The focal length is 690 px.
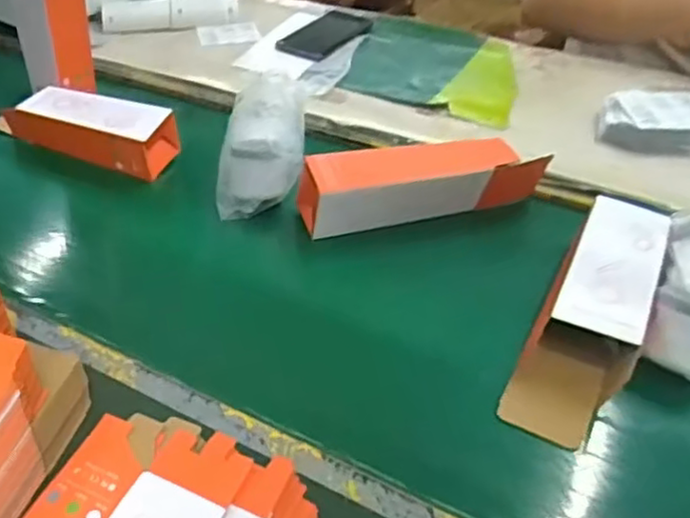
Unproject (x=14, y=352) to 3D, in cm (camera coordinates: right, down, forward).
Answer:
(-21.6, 6.1, 42.2)

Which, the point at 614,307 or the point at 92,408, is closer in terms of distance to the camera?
the point at 92,408

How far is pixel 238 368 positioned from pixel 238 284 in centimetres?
9.4

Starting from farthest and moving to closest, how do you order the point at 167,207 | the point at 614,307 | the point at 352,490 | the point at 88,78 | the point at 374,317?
the point at 88,78 → the point at 167,207 → the point at 374,317 → the point at 614,307 → the point at 352,490

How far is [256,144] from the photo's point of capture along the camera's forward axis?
683 mm

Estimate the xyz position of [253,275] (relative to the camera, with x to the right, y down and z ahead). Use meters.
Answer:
(-0.094, 0.017, 0.702)

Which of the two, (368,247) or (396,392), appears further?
(368,247)

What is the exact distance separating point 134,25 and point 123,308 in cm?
53.3

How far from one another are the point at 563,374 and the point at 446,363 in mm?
93

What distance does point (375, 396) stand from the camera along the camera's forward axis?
0.602 metres

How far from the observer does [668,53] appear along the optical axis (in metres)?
1.153

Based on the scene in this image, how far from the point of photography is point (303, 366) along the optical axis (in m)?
0.634

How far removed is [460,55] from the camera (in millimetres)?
1015

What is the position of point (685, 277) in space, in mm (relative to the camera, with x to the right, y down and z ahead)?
(258, 16, 600)

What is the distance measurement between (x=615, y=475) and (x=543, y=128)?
19.50 inches

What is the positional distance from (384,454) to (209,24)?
0.737 m

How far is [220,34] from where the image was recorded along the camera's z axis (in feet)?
3.396

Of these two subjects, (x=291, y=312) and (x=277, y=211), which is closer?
(x=291, y=312)

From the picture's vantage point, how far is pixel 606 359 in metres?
0.600

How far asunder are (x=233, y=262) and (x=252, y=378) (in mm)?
134

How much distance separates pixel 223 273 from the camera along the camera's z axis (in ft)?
2.289

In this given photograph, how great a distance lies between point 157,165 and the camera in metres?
0.759

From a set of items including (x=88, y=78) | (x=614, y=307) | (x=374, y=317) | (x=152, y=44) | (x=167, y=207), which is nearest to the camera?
(x=614, y=307)
